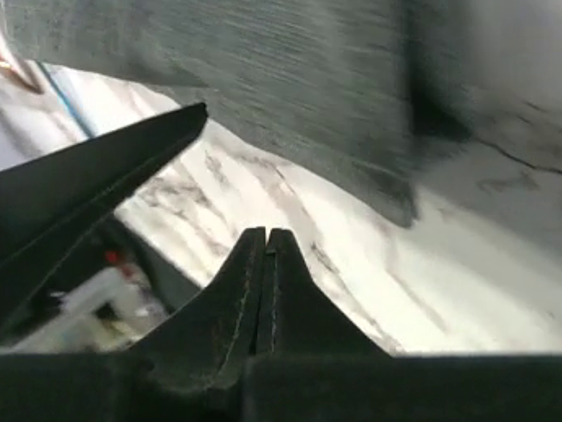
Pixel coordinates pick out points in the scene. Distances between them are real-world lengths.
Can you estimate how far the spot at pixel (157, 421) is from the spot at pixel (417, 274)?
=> Approx. 5.4 in.
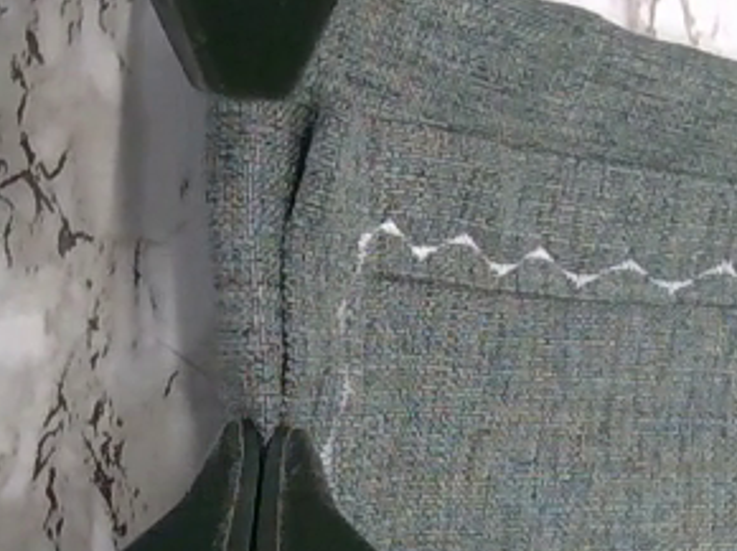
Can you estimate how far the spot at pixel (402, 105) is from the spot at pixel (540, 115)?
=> Approx. 1.1 in.
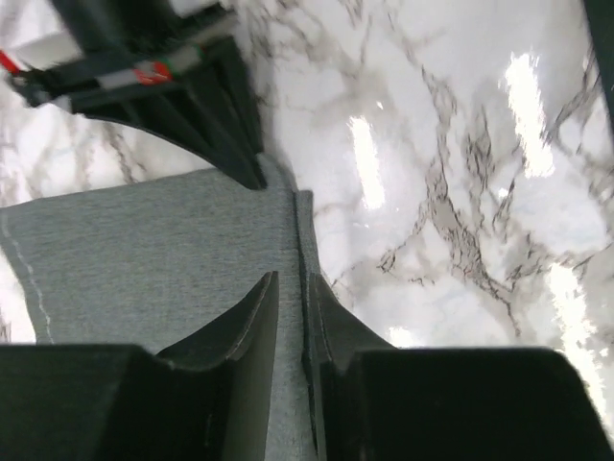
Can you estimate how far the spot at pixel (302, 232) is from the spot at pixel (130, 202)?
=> Approx. 5.3 in.
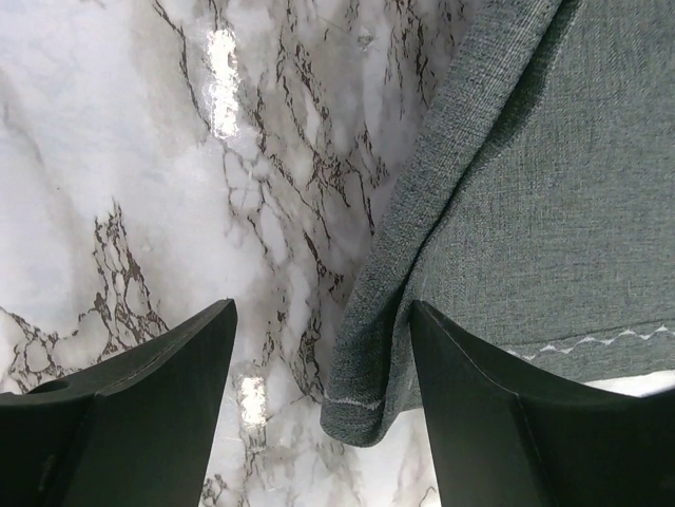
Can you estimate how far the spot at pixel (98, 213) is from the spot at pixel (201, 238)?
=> Approx. 1.5 in.
